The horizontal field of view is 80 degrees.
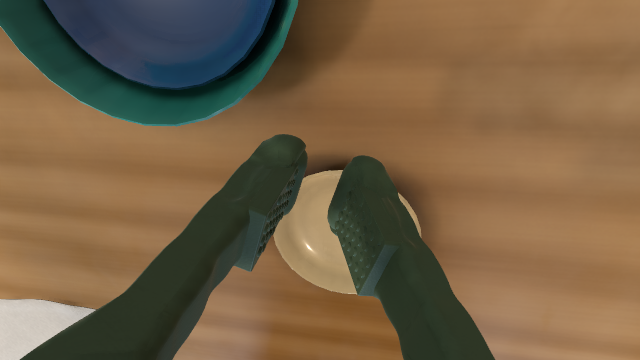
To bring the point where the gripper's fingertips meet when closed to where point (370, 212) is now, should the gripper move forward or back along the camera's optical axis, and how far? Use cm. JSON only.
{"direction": "back", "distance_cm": 2.6}

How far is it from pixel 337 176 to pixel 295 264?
7.6cm

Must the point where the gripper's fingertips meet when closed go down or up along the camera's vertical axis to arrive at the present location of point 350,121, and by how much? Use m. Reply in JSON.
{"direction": "up", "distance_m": 0.036}

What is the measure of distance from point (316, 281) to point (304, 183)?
80 millimetres

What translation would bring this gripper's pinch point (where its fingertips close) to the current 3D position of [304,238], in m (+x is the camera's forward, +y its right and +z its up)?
(0.144, -0.011, -0.042)

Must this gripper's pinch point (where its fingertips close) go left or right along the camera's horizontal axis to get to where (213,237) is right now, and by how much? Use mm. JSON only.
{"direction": "left", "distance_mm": 23}

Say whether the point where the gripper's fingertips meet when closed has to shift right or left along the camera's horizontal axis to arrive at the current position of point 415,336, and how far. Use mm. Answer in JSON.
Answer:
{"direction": "right", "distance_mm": 23}

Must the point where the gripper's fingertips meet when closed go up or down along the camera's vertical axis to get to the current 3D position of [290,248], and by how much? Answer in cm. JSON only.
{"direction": "down", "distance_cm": 4.9}

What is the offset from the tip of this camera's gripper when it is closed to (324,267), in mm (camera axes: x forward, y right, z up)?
(148, 4, -65)

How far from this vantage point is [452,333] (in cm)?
8.2

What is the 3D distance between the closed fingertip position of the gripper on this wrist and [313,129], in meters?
0.112

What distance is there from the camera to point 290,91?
23.4 centimetres

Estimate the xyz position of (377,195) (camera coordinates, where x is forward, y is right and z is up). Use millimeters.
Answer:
(118, 18, -5)

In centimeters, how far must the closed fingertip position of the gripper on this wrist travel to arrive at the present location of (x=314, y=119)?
11.0

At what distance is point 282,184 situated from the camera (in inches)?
4.24

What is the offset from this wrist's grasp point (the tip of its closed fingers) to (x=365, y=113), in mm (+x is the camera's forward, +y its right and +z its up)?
(95, 28, 40)

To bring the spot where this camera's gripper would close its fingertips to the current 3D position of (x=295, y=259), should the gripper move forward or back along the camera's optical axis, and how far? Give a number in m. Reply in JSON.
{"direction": "forward", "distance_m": 0.142}

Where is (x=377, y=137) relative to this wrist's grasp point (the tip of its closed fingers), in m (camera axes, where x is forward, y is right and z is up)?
(0.101, 0.036, 0.027)

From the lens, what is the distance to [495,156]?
0.746ft

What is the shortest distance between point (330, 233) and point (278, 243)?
0.038m
